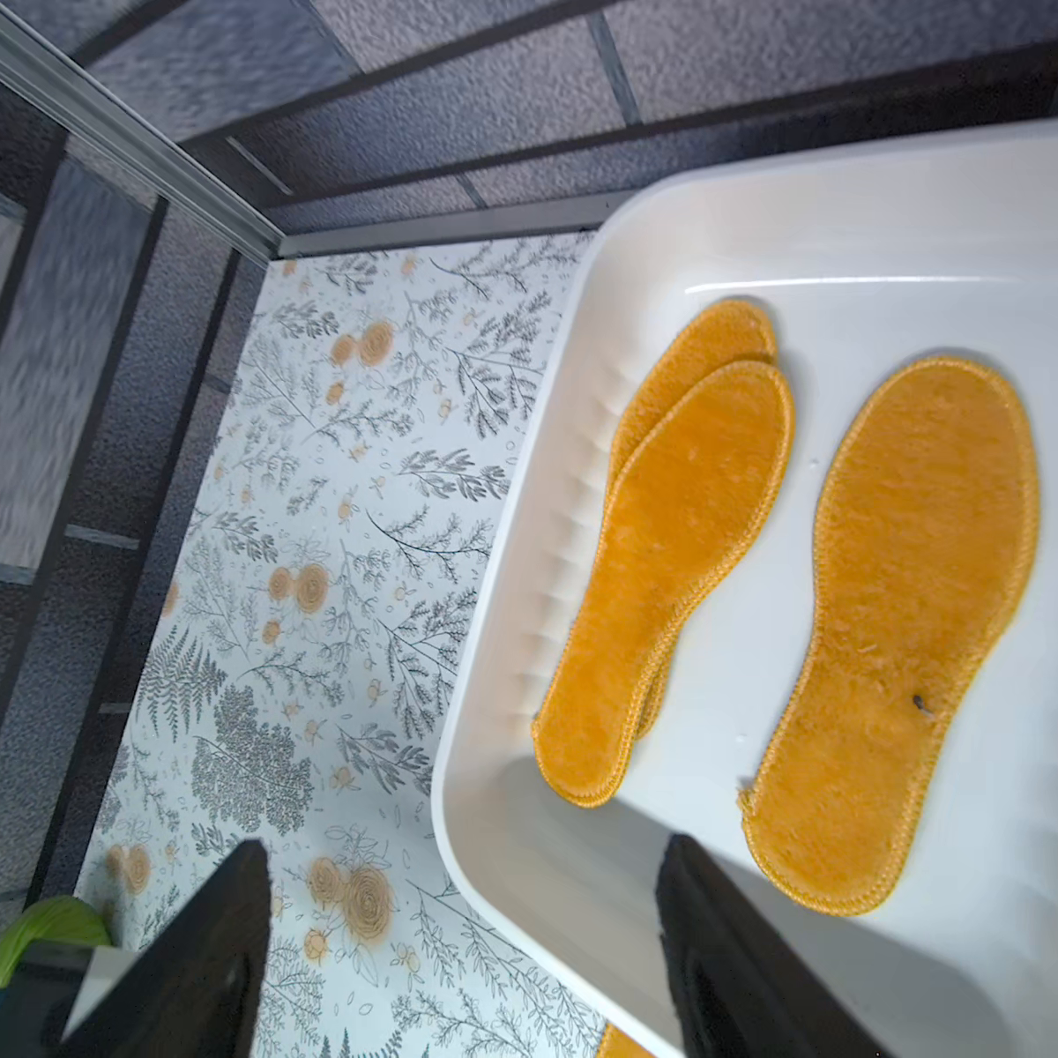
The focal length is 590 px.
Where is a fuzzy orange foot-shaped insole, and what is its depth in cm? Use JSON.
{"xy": [929, 497], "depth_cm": 26.1}
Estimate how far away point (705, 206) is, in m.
0.302
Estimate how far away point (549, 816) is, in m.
0.334
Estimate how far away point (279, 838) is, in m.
0.447
